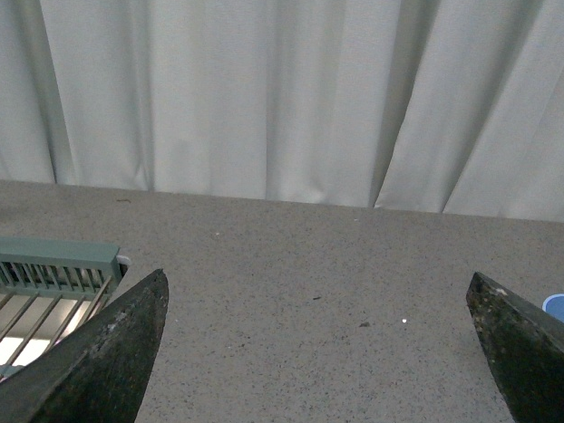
At what distance from the camera does the surface at (x=526, y=177) appear? (Unit: metres) Leave out the unit.
0.618

Depth reading at the surface at (x=216, y=28)? (Unit: metres) Leave out the unit.
0.513

How much more distant from the viewpoint is the surface at (x=182, y=187) than the surface at (x=393, y=288)? (Unit: metres) Leave out the unit.
0.181

Where along the depth axis is the surface at (x=328, y=187), counting from the camera? (Unit: metres) Leave out the unit.
0.644

Depth reading at the surface at (x=395, y=408)? (Unit: metres) Leave out the unit.
0.352

